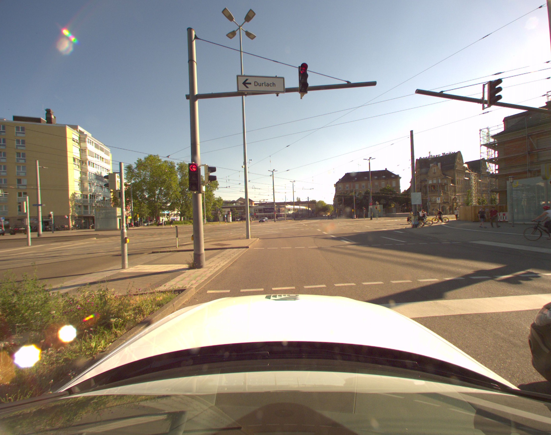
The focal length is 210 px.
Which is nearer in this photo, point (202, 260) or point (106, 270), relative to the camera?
point (202, 260)

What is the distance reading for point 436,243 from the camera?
1144cm

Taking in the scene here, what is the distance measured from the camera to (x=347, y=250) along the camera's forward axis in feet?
30.3

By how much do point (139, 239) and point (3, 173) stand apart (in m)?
52.0

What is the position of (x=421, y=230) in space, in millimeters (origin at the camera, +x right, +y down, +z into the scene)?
(12830, 1279, 18681)

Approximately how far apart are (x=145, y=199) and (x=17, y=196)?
75.7ft

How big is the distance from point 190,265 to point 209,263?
74 cm

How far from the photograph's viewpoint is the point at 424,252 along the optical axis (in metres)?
8.51

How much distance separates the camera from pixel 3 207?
42118 millimetres

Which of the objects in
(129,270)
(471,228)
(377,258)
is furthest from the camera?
(471,228)

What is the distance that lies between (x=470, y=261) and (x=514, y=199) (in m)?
20.8

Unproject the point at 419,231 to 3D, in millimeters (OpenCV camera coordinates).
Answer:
(12397, 1311, 18249)

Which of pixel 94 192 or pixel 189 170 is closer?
pixel 189 170

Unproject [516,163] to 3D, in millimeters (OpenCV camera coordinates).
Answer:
(29154, -6345, 25305)

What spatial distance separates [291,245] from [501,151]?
108ft

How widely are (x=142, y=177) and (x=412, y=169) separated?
62376mm

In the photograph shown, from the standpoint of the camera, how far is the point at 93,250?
11.7m

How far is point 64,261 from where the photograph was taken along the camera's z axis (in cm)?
845

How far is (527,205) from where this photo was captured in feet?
62.0

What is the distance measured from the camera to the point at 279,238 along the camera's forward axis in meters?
14.6

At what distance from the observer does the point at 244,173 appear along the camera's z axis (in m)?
13.7

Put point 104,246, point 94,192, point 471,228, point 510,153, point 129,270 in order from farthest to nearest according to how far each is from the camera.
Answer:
point 94,192
point 510,153
point 471,228
point 104,246
point 129,270

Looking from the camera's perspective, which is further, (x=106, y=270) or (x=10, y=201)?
(x=10, y=201)
